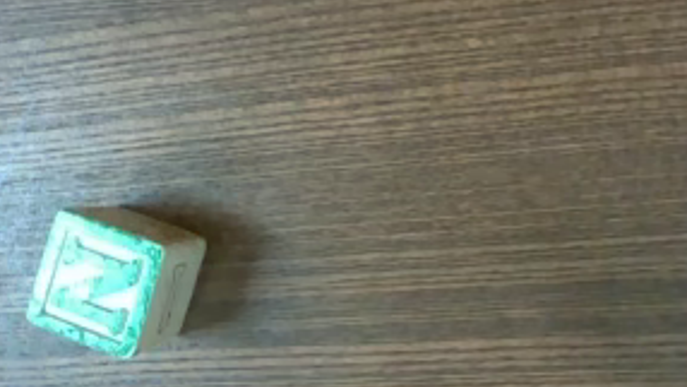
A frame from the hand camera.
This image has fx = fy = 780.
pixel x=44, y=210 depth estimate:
23 centimetres.
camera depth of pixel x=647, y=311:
20 centimetres.
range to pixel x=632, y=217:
20 centimetres.
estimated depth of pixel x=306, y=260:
21 centimetres.
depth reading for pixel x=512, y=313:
20 centimetres.
